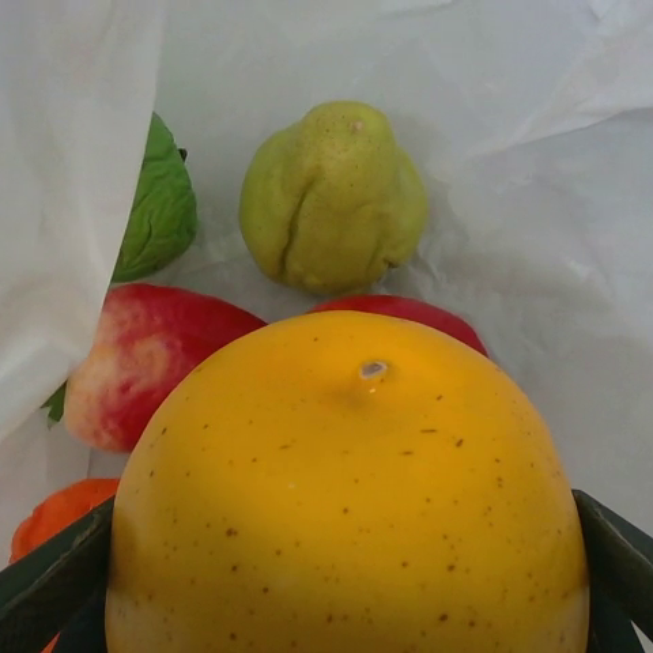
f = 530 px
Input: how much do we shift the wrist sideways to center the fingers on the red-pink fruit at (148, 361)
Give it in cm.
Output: left 6.2 cm
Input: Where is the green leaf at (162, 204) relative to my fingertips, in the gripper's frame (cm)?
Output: left 6.8 cm, then up 2.7 cm, then forward 12.6 cm
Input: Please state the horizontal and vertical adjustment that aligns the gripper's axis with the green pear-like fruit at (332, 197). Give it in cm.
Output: left 0.5 cm, then up 3.4 cm
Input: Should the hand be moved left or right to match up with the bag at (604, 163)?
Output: right
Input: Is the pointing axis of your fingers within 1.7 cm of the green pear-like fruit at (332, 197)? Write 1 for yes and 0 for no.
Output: 0
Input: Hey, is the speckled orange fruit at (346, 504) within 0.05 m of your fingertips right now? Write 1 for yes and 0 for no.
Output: 1
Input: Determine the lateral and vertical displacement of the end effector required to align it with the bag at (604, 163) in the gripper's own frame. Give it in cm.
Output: right 11.2 cm, then up 3.6 cm
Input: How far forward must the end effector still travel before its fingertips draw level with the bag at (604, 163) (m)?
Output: 0.168 m
